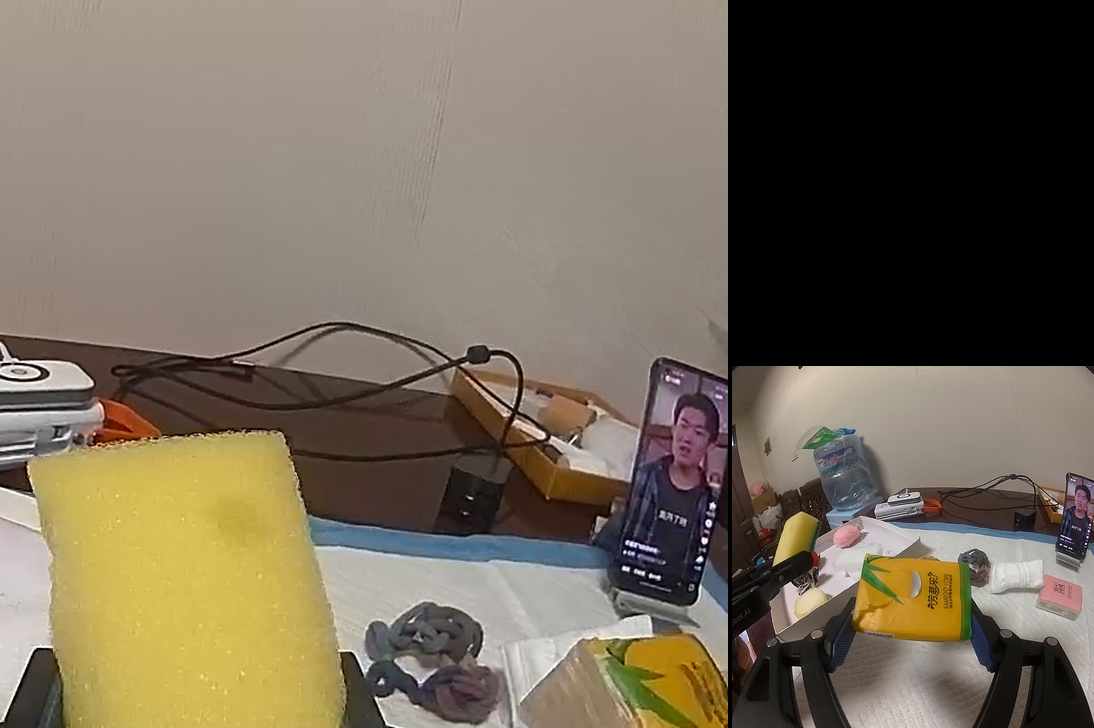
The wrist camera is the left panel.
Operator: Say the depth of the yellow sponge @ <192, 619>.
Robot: Approximately 0.094 meters.
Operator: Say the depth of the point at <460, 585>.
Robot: Approximately 0.434 meters.
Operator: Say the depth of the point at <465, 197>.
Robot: Approximately 0.841 meters.
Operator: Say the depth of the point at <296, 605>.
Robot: Approximately 0.101 meters.
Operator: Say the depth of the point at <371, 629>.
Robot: Approximately 0.343 meters.
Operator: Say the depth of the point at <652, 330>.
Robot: Approximately 0.946 meters.
